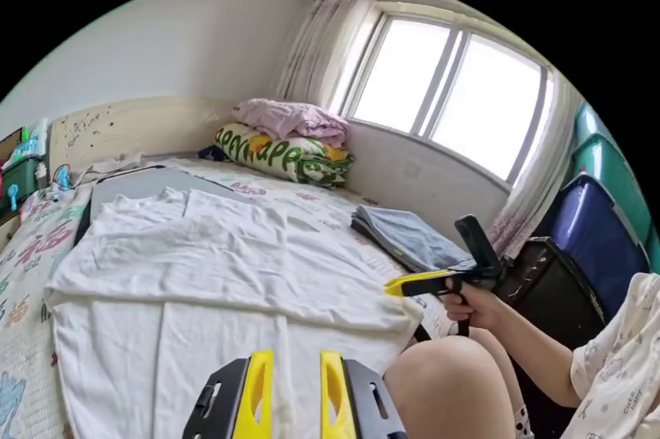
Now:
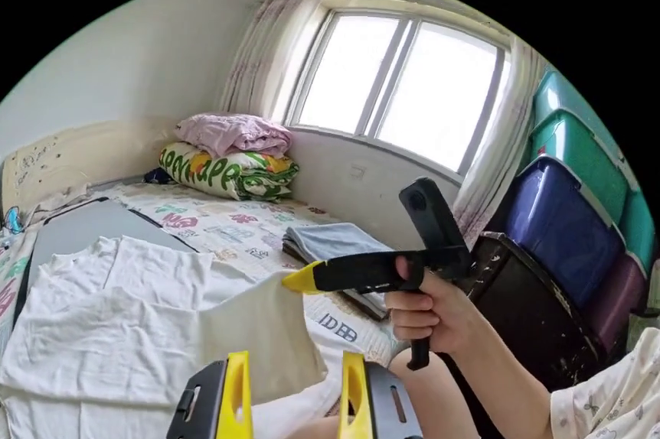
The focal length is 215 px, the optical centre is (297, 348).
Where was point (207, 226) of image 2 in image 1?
[276, 197]
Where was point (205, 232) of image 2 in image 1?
[275, 200]
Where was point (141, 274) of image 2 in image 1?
[219, 215]
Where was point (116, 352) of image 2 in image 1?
[207, 266]
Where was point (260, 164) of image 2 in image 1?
[320, 150]
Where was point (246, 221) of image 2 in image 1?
[311, 199]
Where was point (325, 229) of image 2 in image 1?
[389, 213]
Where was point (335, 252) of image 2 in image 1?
[401, 233]
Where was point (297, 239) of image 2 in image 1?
[367, 217]
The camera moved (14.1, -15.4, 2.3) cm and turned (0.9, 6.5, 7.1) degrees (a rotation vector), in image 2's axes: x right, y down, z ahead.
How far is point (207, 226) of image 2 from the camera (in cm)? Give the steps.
Same point in image 1: (276, 197)
Lens distortion: too large to triangulate
Estimated depth ≈ 100.8 cm
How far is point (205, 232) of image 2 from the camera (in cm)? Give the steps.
Same point in image 1: (275, 200)
Lens distortion: too large to triangulate
Estimated depth ≈ 94.8 cm
